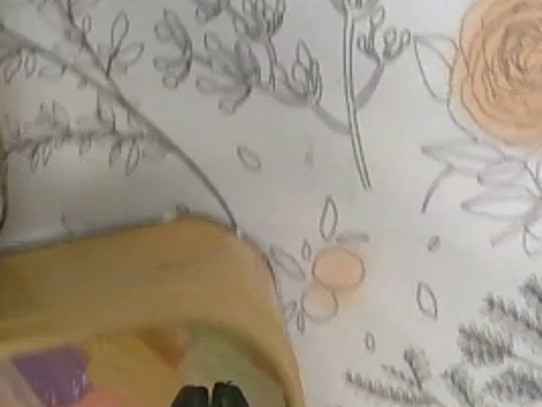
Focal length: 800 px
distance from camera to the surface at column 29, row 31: 177mm.
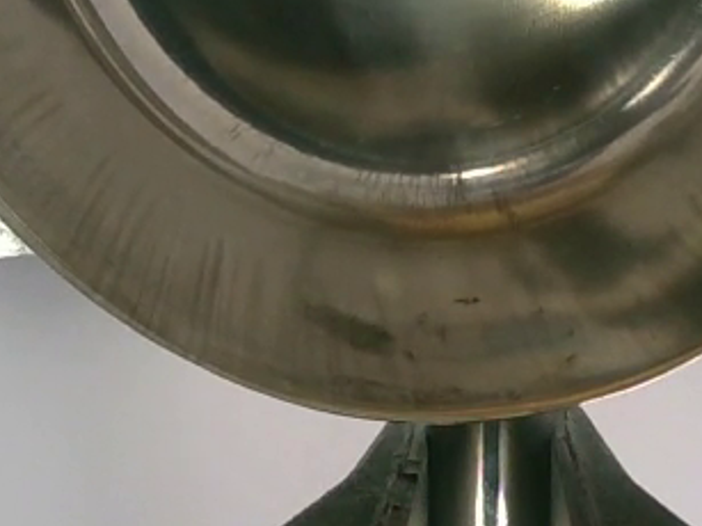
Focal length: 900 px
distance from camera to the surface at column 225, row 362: 111mm.
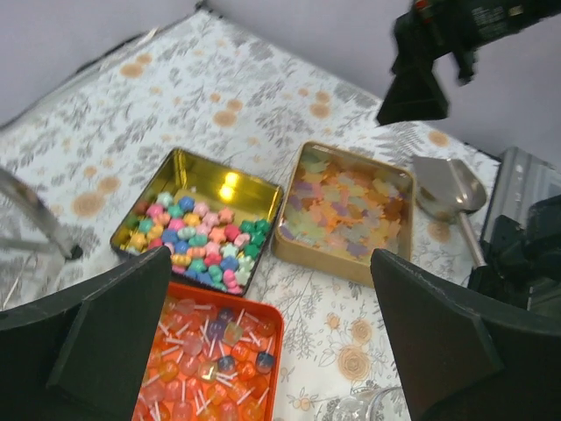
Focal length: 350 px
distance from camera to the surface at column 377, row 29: 648mm.
